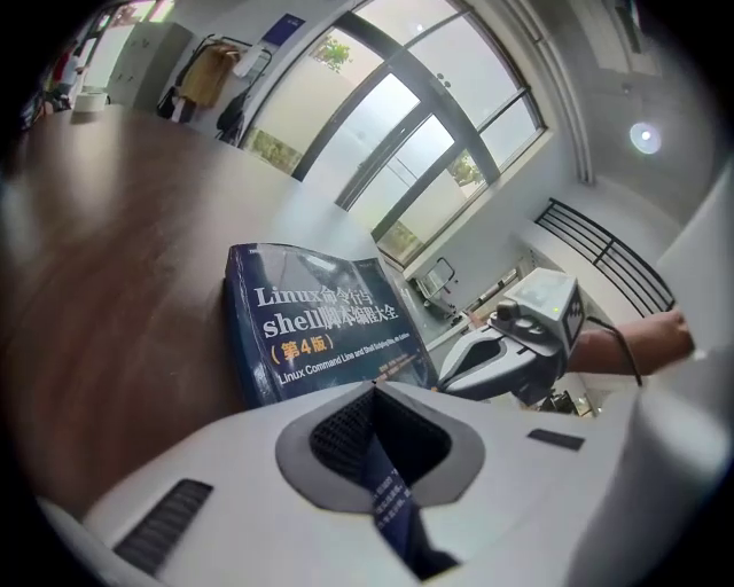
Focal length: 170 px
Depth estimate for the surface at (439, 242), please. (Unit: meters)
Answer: Approx. 3.02 m
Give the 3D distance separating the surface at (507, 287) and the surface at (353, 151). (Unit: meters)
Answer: Approx. 5.29 m
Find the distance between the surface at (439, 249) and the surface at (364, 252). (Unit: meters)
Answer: Approx. 2.96 m
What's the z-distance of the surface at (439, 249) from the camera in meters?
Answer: Approx. 3.00 m
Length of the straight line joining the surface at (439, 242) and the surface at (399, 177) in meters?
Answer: Approx. 1.36 m
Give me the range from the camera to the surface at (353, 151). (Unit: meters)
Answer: Approx. 2.03 m
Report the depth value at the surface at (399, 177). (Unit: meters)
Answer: Approx. 2.37 m
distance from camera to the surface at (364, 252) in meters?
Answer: Approx. 0.45 m
